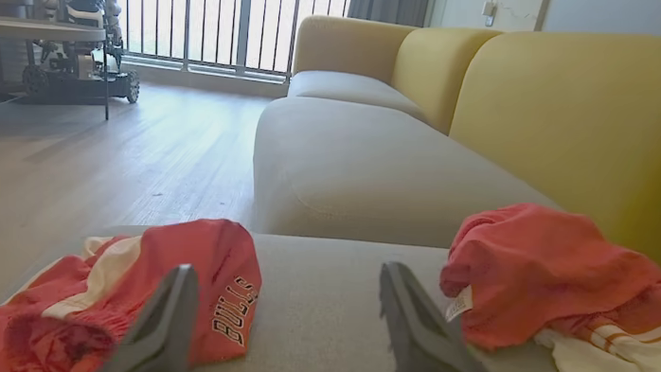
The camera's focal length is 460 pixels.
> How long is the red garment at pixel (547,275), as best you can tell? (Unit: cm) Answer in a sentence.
Based on the photo, the length of the red garment at pixel (547,275) is estimated at 17.2 centimeters.
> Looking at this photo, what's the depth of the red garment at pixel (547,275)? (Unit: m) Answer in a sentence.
The camera is separated from the red garment at pixel (547,275) by 0.355 meters.
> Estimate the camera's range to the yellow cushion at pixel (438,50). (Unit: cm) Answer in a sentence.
The depth of the yellow cushion at pixel (438,50) is 200.8 centimeters.
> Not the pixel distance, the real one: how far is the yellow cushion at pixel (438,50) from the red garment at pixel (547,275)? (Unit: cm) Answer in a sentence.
The 3D distance between the yellow cushion at pixel (438,50) and the red garment at pixel (547,275) comes to 191.6 centimeters.
